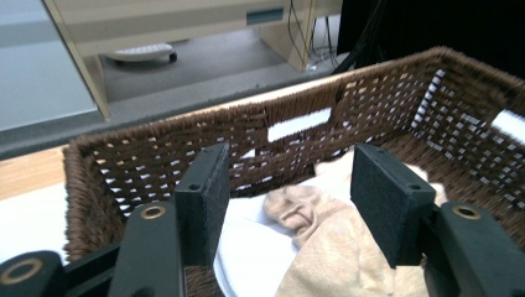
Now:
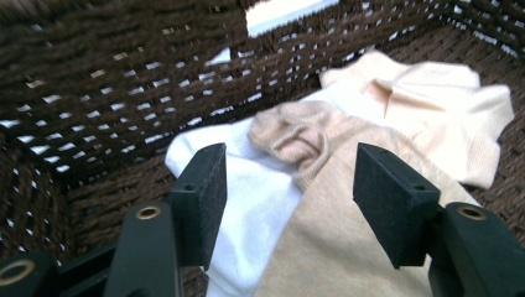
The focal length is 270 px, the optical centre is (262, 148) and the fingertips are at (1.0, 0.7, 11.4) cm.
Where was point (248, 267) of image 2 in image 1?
out of view
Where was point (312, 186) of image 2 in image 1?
[305, 245]
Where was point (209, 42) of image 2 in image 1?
[243, 146]
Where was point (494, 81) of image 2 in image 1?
[440, 178]
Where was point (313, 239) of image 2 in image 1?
[304, 282]
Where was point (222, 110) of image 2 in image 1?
[243, 187]
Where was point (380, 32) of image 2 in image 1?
[358, 138]
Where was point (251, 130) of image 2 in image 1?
[265, 204]
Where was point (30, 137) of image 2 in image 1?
[119, 189]
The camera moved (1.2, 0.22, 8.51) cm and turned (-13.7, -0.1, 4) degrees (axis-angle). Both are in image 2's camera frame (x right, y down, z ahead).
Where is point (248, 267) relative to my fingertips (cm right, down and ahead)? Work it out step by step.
Same point in image 1: out of view, so can't triangulate
Depth by eye ≈ 13.3 cm
Right of the camera = (x - centre x) · depth / focal length = (248 - 262) · 13.3 / 270 = -0.7 cm
Down from the camera = (y - centre y) · depth / focal length = (267 - 148) · 13.3 / 270 = 5.9 cm
Offset = (right, down, depth) - fingertips = (-0.7, 5.9, 13.3) - (1.0, 0.7, 11.4) = (-1.7, 5.2, 1.9) cm
Would the fingertips close on that exact spot? no
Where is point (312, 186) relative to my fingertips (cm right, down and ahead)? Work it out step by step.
Same point in image 1: (305, 245)
Lens distortion: small
Without the rotation = (305, 245) rotated by (13.7, 0.1, -4) degrees = (307, 174)
Disparity in y = 174 - 186 = -12 px
Pixels from centre = 174 - 148 = 26 px
Depth = (focal length · move down - pixels from centre · move ahead) / disparity = (270 · 0.22 - 26 · 8.51) / (-12) = (59.4 - 221.26) / (-12) = -161.86 / (-12) = 13.5 cm
Right of the camera = (x - centre x) · depth / focal length = (312 - 262) · 13.5 / 270 = 2.5 cm
Down from the camera = (y - centre y) · depth / focal length = (186 - 148) · 13.5 / 270 = 1.9 cm
Offset = (right, down, depth) - fingertips = (2.5, 1.9, 13.5) - (1.0, 0.7, 11.4) = (1.5, 1.2, 2.1) cm
Would the fingertips close on that exact spot? no
